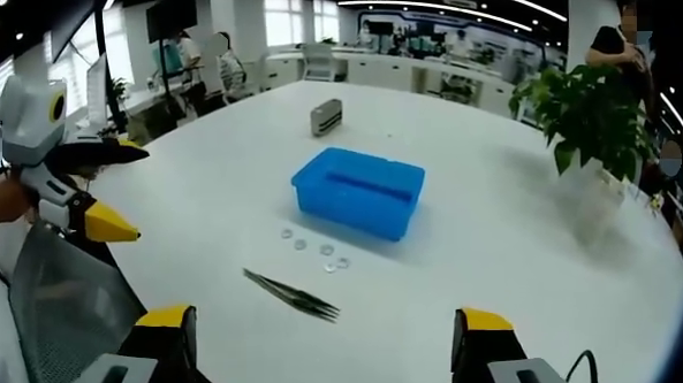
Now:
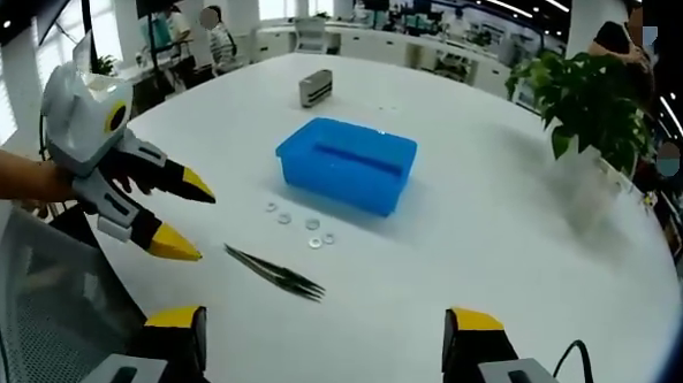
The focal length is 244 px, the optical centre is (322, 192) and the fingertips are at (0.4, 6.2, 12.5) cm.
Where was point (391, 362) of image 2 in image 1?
[400, 375]
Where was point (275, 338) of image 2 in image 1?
[291, 355]
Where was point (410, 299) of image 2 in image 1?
[420, 317]
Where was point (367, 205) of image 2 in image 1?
[379, 231]
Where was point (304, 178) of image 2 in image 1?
[318, 206]
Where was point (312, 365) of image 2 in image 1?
[326, 379]
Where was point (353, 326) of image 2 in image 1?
[365, 343]
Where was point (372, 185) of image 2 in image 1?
[383, 212]
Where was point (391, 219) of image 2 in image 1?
[401, 243]
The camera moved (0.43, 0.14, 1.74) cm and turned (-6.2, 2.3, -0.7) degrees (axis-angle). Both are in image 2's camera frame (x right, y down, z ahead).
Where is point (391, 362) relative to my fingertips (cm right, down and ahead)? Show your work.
In image 1: (400, 375)
Lens distortion: too large to triangulate
Depth by eye: about 16.6 cm
Right of the camera: about 5.8 cm
Down from the camera: about 14.6 cm
From the fingertips = (right, down, depth) - fingertips = (5.8, 14.6, 16.6) - (0.4, 6.2, 12.5) = (5.4, 8.4, 4.1) cm
Between the fingers? no
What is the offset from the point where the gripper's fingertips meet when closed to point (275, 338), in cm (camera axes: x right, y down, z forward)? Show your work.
In image 1: (291, 355)
Lens distortion: too large to triangulate
Depth by eye: about 18.4 cm
Right of the camera: about -4.1 cm
Down from the camera: about 12.8 cm
From the fingertips = (right, down, depth) - fingertips = (-4.1, 12.8, 18.4) - (0.4, 6.2, 12.5) = (-4.5, 6.6, 5.9) cm
Between the fingers? no
